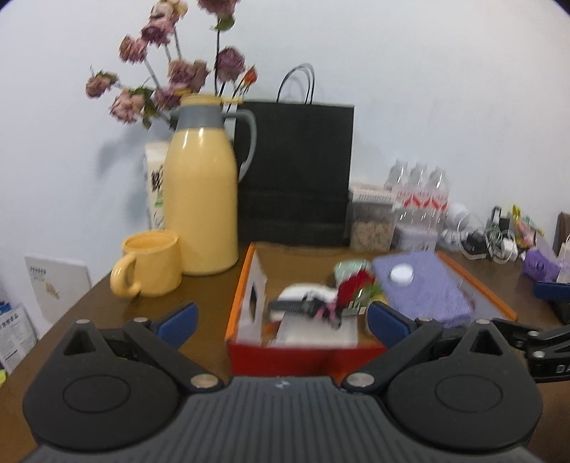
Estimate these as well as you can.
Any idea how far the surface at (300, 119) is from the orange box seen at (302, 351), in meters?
About 0.471 meters apart.
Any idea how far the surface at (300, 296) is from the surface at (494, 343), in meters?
About 0.318 meters apart.
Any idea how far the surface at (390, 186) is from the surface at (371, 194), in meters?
About 0.176 meters apart.
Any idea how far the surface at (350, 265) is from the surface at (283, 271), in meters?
About 0.107 meters apart.
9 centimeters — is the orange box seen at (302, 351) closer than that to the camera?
No.
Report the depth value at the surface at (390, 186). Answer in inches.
25.7 inches.
